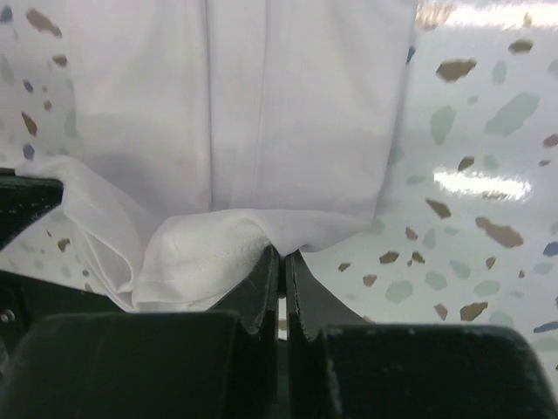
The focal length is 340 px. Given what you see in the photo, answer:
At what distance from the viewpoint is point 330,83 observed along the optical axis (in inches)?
8.17

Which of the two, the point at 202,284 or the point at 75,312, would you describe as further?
the point at 75,312

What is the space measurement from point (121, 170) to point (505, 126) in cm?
26.0

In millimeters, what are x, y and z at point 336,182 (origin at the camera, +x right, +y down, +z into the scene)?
(33, -21, 225)

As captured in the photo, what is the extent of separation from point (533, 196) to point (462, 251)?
0.051m

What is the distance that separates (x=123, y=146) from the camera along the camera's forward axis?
255 mm

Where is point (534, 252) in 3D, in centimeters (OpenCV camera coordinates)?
(15.4, 2.3, 21.0)

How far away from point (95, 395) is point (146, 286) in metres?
0.147

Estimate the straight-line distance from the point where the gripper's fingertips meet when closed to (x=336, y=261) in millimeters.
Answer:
109

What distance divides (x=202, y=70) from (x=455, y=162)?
171mm

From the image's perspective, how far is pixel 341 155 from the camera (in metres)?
0.219

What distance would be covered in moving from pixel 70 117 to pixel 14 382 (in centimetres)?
29.6

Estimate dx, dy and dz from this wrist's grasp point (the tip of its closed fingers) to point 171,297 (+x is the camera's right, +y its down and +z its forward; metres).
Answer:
(-0.052, 0.021, 0.011)

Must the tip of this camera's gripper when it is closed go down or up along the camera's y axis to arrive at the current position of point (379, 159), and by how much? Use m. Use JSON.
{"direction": "up", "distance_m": 0.052}

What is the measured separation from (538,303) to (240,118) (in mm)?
230

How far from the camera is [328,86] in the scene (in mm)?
208

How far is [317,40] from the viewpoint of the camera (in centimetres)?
20.1

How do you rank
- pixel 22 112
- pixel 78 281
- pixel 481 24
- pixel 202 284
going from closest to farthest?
pixel 202 284 → pixel 481 24 → pixel 22 112 → pixel 78 281

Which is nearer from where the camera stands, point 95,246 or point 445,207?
point 95,246

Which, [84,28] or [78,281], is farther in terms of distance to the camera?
[78,281]

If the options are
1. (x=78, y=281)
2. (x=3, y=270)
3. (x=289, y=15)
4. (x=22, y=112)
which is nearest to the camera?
(x=289, y=15)

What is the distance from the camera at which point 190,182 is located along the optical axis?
24.9 centimetres

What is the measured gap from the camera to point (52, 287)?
1.140 ft

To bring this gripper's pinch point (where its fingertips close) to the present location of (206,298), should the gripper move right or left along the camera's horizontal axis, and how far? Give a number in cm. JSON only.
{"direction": "left", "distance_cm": 3.6}

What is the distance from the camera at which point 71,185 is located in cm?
18.7

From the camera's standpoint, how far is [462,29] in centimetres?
18.0

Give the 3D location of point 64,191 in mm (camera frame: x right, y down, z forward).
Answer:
(-123, -13, 189)
